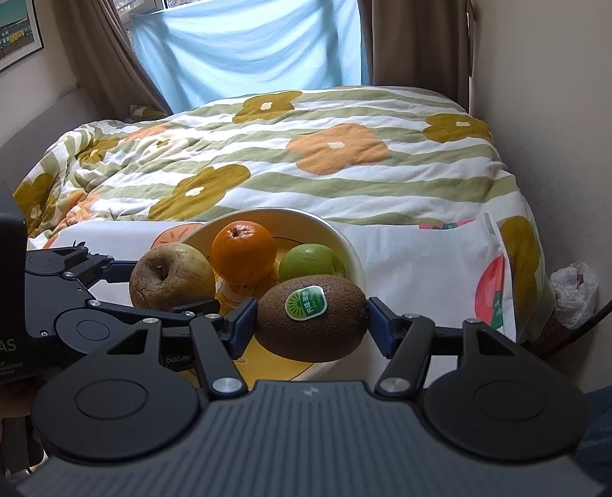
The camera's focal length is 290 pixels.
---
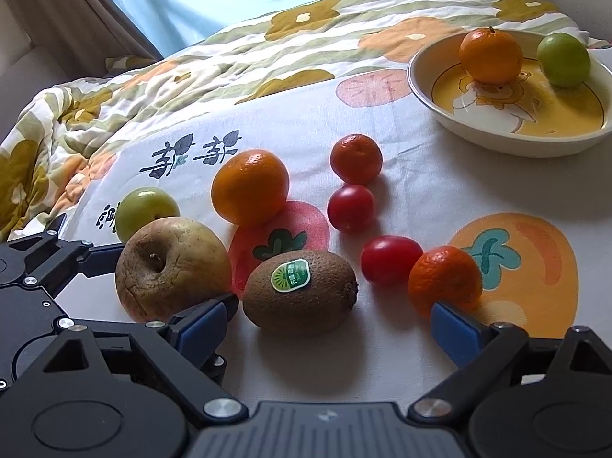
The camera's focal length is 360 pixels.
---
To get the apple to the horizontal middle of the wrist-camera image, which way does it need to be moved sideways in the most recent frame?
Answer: right
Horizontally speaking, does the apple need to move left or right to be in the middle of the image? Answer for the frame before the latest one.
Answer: right
